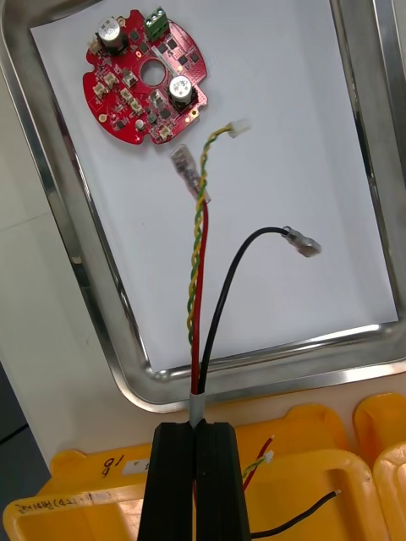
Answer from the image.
Find the circuit board at (116, 90) in the image. Is the metal tray at (368, 40) to the right or left of it? Right.
Does the circuit board at (116, 90) stay within the width that fits between gripper fingers opened to 4 cm? Answer yes or no. No.
